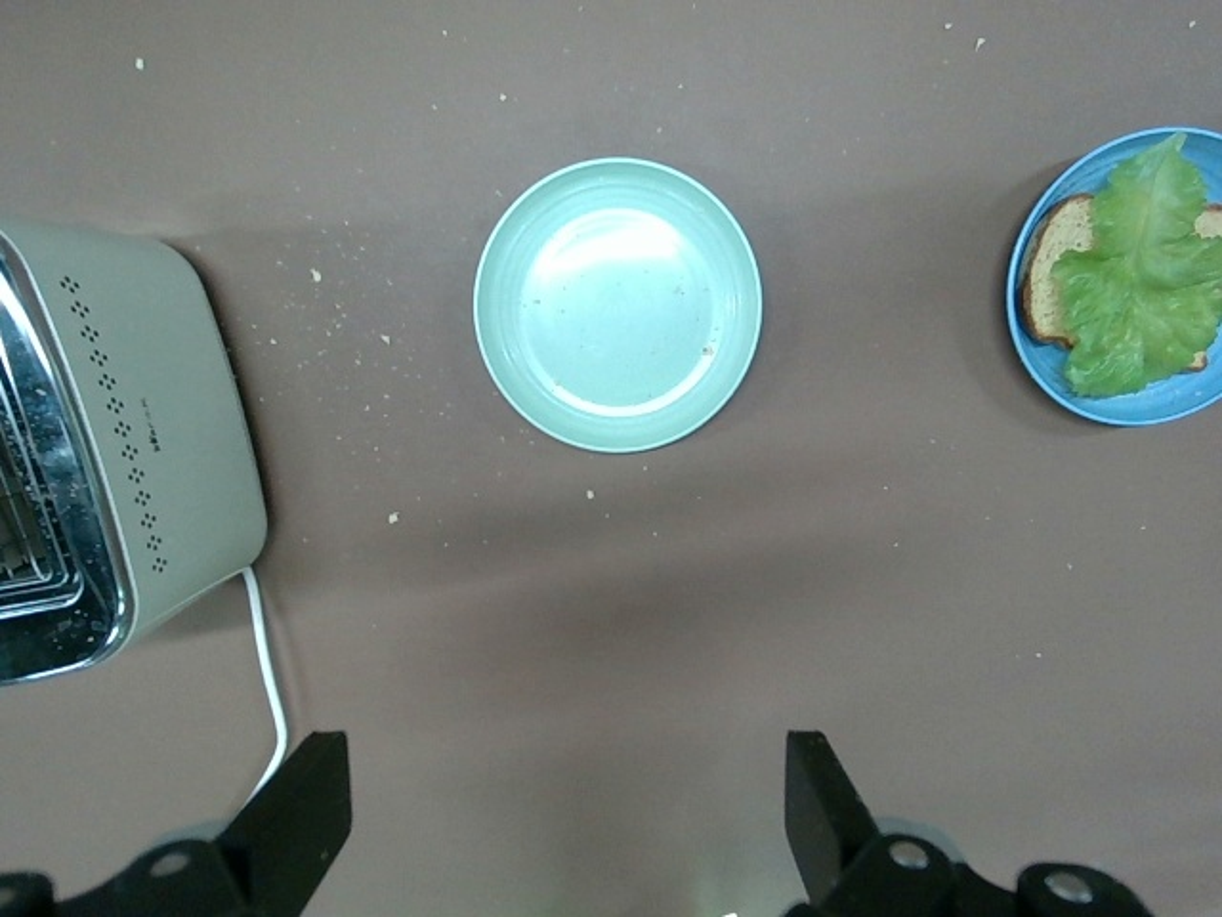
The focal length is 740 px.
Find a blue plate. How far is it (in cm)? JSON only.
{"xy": [617, 281], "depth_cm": 52.2}
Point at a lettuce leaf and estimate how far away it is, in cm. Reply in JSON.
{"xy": [1138, 295], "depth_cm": 48.9}
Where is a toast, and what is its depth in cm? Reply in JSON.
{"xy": [1066, 230], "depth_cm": 49.7}
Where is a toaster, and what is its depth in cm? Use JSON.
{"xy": [134, 511], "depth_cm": 40.2}
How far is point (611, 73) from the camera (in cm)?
50.0
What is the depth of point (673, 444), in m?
0.549
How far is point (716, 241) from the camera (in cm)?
50.8
